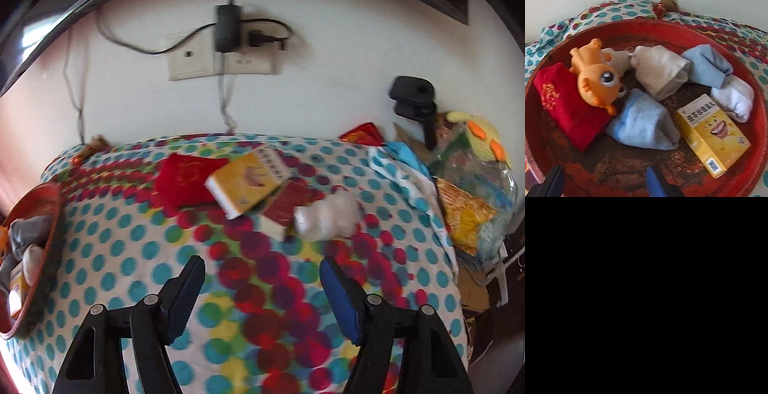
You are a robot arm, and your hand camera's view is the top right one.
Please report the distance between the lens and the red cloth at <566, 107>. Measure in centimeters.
About 17.5cm from the camera.

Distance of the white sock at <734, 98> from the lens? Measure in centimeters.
Around 21.3cm.

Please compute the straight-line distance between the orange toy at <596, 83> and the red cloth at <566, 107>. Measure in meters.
About 0.041m.

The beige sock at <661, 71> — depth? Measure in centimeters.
Looks like 22.3cm.

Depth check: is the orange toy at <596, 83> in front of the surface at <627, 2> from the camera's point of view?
yes

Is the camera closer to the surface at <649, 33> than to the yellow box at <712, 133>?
no

